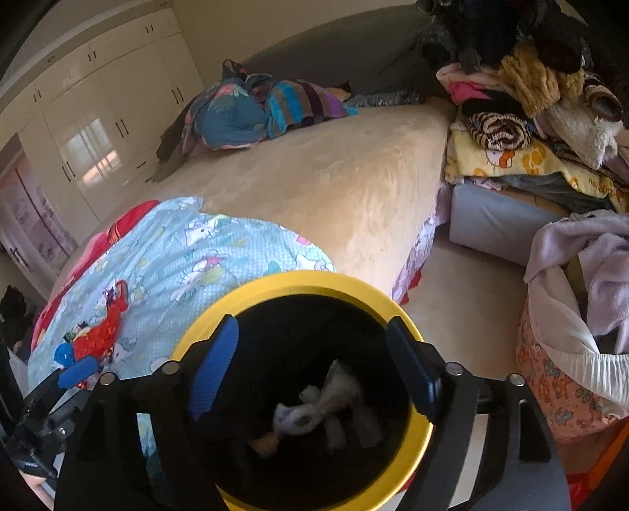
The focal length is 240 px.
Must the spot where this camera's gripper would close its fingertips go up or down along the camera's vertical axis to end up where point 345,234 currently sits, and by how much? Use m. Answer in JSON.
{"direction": "up", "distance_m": 0.078}

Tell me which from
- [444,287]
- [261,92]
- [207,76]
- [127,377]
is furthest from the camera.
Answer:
[207,76]

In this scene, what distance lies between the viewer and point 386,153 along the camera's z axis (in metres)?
0.528

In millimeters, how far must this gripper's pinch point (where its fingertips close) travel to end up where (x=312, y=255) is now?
256

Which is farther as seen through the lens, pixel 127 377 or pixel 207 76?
pixel 207 76

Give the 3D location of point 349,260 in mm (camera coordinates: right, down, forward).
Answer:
(65, 5, 424)

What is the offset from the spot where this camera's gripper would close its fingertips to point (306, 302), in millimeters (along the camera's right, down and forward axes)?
(-8, 14, 140)

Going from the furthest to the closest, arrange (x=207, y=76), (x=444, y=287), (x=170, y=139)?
(x=207, y=76)
(x=170, y=139)
(x=444, y=287)

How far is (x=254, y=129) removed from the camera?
981mm

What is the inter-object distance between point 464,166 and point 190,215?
30.90 inches

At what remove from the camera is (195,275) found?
354mm

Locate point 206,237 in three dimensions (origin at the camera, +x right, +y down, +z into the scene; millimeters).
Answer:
(-200, -39, 426)

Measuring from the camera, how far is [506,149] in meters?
0.470

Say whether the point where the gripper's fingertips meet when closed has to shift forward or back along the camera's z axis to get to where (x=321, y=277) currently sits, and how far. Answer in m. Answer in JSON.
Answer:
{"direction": "forward", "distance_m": 0.130}

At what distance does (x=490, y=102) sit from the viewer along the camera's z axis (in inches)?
17.79

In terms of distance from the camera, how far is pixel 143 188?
1515 mm

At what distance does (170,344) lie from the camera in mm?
266

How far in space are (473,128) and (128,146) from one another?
307.1 cm

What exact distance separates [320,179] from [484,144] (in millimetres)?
504

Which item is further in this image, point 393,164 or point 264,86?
point 264,86

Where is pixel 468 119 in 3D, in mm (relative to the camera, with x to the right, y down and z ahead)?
(502, -445, 560)

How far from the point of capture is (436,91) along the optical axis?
0.892 metres

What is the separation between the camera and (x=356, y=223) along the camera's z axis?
17.18 inches

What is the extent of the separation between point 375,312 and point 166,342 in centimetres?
26.8

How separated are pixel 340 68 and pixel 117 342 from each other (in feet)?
5.331

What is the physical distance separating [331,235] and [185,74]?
324.4 cm

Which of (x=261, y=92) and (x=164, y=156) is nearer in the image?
(x=261, y=92)
